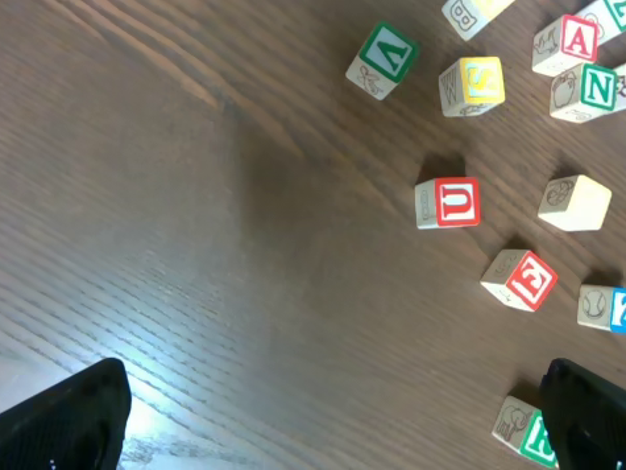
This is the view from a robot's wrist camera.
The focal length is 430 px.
Input: Before I do anything, I need to know how wide the block at (382,62) is. Use mm. Format: JSON
Output: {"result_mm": 31}
